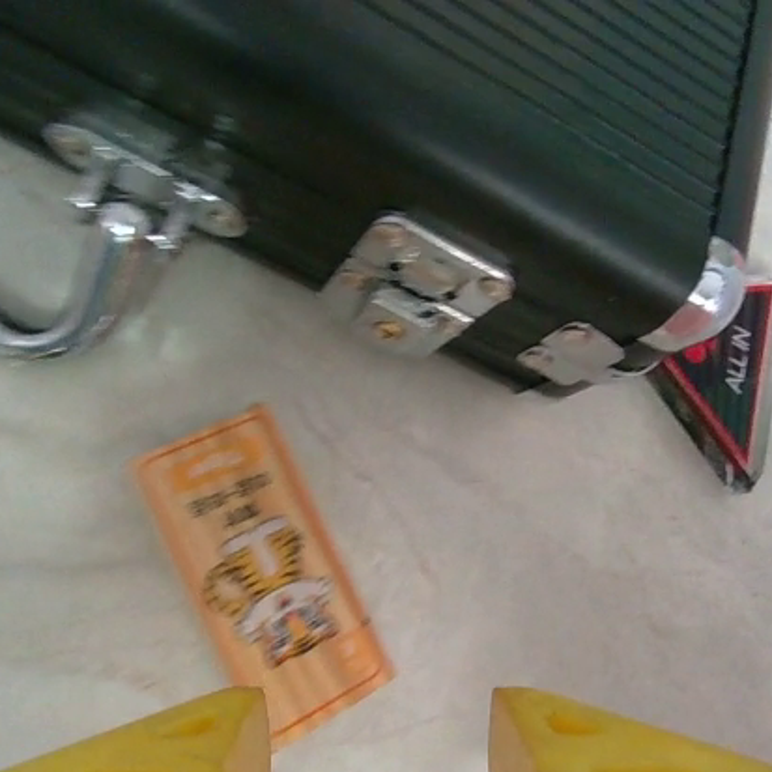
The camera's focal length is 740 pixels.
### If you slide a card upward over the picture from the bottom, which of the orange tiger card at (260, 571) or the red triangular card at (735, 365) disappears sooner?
the orange tiger card

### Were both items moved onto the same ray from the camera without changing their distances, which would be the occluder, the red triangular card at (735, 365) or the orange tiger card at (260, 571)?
the orange tiger card

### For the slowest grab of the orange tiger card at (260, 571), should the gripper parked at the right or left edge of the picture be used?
right

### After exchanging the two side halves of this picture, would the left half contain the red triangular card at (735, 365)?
yes

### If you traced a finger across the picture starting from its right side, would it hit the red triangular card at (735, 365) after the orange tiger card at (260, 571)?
no

